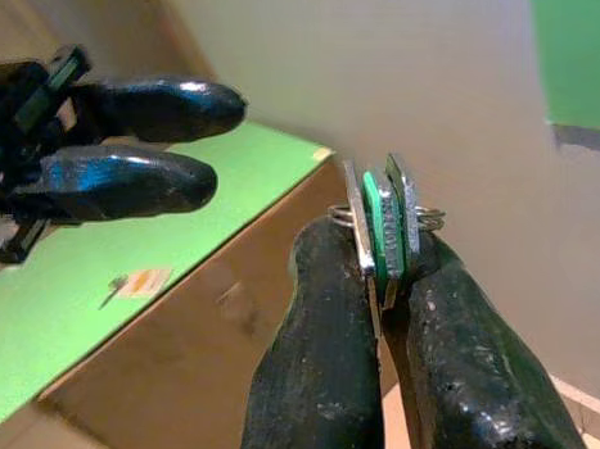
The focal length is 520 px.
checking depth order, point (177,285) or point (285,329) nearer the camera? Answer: point (285,329)
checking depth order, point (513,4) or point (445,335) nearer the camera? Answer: point (445,335)
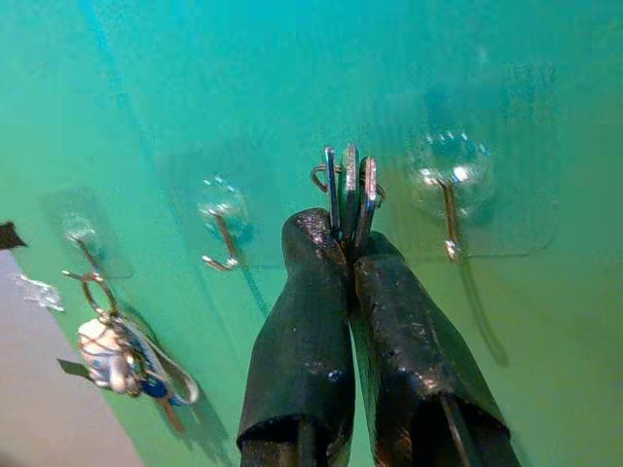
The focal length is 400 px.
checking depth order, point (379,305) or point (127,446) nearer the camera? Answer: point (379,305)
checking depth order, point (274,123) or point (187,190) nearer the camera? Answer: point (274,123)
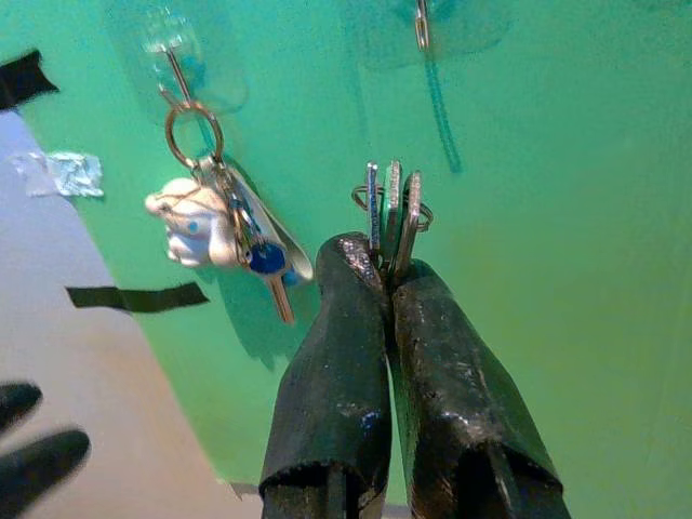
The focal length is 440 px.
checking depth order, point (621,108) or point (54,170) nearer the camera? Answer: point (621,108)
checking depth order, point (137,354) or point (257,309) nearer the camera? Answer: point (257,309)
